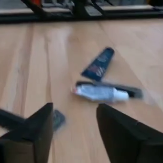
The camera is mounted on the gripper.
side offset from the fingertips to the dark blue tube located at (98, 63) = Right 7.9 cm
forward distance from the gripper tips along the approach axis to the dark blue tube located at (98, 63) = 25.6 cm
